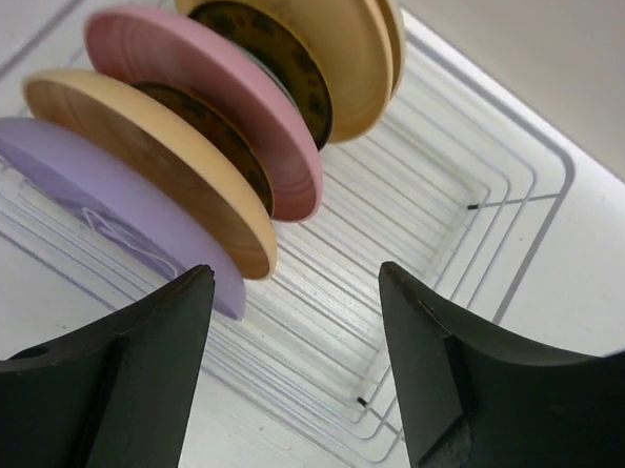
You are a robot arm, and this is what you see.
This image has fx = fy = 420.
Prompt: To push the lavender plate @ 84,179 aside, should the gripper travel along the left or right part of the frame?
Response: left

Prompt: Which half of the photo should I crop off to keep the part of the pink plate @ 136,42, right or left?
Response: right

